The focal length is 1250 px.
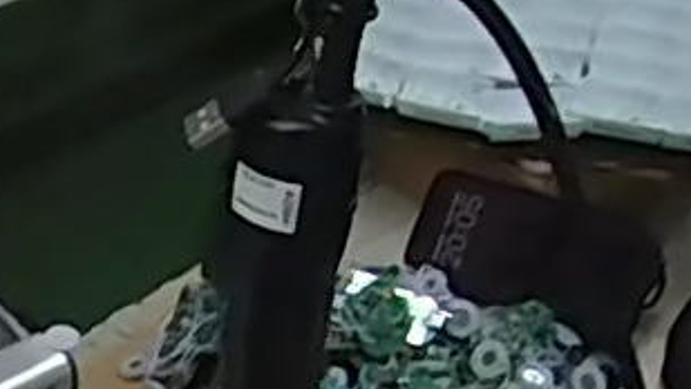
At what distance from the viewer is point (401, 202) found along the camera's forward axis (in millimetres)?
893

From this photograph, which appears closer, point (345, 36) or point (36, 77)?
point (345, 36)

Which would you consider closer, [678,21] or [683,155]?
[683,155]

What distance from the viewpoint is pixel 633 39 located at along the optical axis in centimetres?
84.5

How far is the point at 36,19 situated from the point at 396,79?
0.45 meters

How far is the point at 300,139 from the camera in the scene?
355mm

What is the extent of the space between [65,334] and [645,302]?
1.381 ft

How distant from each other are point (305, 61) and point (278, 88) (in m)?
0.01

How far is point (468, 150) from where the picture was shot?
2.539ft

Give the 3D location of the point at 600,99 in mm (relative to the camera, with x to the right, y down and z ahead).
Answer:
(157, -59, 776)

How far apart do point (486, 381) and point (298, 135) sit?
0.960ft

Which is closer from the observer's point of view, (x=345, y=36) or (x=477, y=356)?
(x=345, y=36)

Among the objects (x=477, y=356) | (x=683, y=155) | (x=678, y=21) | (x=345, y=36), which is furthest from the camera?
(x=678, y=21)

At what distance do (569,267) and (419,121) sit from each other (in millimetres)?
130

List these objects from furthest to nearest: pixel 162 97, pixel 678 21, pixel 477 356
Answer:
1. pixel 162 97
2. pixel 678 21
3. pixel 477 356

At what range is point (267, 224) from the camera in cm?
36.8

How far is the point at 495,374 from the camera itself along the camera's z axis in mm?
617

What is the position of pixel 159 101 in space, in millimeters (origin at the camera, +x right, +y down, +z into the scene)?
(-146, -73, 977)

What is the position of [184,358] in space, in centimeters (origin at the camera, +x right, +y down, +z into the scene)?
(-8.6, 8.8, 66.6)

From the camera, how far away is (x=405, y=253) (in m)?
0.80

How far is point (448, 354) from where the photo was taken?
2.100ft

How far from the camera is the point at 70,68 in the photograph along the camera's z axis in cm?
105.7

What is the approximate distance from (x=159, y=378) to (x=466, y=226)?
221mm
